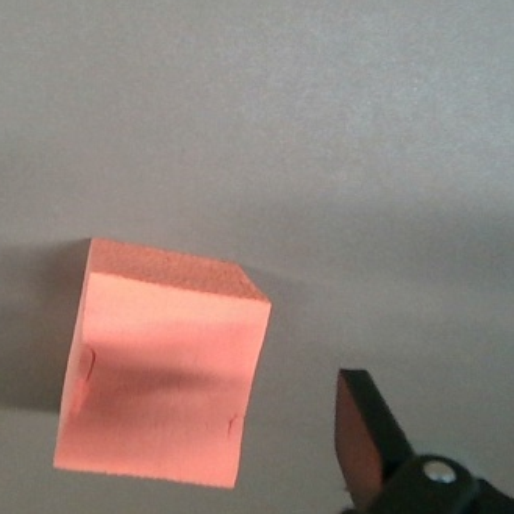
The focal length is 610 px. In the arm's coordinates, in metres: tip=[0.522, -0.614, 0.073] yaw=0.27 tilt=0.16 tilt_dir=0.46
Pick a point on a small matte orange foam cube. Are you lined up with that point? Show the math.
Small matte orange foam cube: at (169, 330)
Going straight down, the gripper lands at: (153, 376)
Gap right in the picture ≈ 0.005 m
Gap up in the picture ≈ 0.013 m
Picture right, in the arm's axes = (cos(yaw), sin(yaw)) = (cos(0.27), sin(0.27)) = (0.964, 0.267)
Picture up, in the arm's axes = (-sin(yaw), cos(yaw)) = (-0.267, 0.964)
Move = gap right × picture right + gap up × picture up = 0.005 × (0.964, 0.267) + 0.013 × (-0.267, 0.964) = (0.001, 0.014) m
Goal = tip + move = (0.522, -0.614) + (0.001, 0.014) = (0.523, -0.600) m
Length of the move = √(0.001² + 0.014²) = 0.014 m
Lined up (within 0.02 m)? 0.014 < 0.02, so yes
